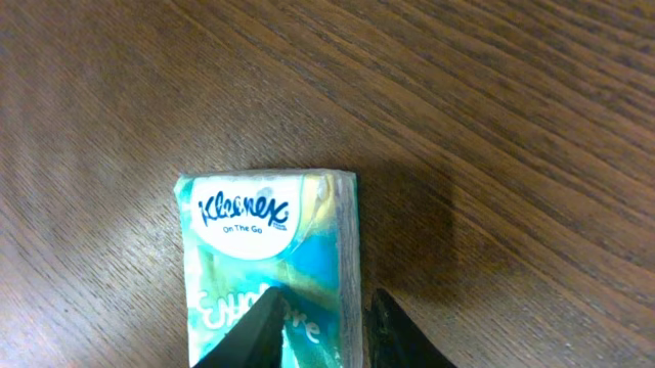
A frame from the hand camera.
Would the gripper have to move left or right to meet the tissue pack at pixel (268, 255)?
Left, no doubt.
